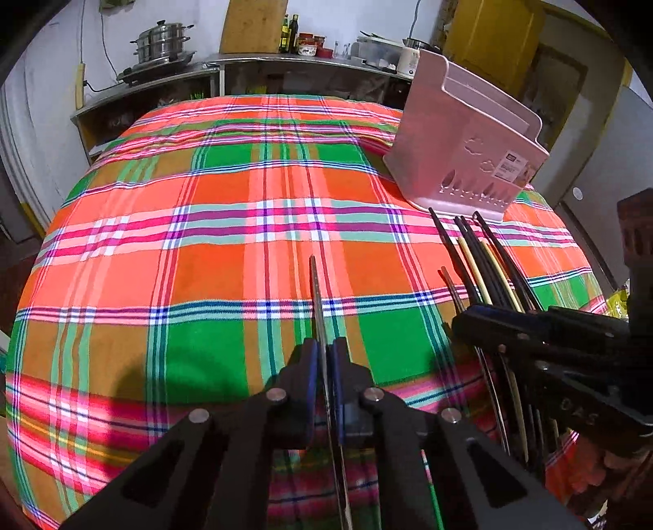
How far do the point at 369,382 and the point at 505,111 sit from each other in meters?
0.275

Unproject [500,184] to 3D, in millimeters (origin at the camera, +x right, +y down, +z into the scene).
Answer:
(179, -97, 193)

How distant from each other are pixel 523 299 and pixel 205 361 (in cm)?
24.4

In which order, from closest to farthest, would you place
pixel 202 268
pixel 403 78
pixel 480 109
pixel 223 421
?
pixel 223 421
pixel 202 268
pixel 480 109
pixel 403 78

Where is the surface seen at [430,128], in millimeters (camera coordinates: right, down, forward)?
(89, -126, 167)

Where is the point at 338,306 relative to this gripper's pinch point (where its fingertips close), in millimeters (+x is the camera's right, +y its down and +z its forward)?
(9, -20, 11)

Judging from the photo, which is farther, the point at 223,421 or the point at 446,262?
the point at 446,262

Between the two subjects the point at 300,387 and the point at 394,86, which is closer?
the point at 300,387

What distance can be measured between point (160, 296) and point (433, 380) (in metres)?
0.164

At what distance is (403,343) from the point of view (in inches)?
5.37

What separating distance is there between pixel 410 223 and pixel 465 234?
61 mm

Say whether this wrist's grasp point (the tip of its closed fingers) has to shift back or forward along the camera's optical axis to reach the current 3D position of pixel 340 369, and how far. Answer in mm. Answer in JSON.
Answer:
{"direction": "back", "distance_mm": 36}

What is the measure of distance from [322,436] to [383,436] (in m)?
0.055

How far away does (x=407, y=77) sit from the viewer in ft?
2.893

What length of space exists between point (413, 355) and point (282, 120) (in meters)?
0.314

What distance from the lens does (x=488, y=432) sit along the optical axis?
0.355 feet

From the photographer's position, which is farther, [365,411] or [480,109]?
[480,109]

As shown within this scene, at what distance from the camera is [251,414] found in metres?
0.069

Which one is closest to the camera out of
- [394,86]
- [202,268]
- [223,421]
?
[223,421]

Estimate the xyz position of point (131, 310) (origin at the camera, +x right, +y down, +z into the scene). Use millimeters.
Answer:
(-111, 17, 114)

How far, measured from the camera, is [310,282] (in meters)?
0.146

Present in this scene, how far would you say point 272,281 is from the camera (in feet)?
0.461

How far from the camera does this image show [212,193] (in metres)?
0.173

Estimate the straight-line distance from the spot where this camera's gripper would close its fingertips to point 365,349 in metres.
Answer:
0.023

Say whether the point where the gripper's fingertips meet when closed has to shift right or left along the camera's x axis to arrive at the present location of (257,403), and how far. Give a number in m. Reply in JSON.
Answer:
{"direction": "left", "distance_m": 0.021}

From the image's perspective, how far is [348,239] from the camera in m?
0.170

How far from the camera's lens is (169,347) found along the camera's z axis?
0.362ft
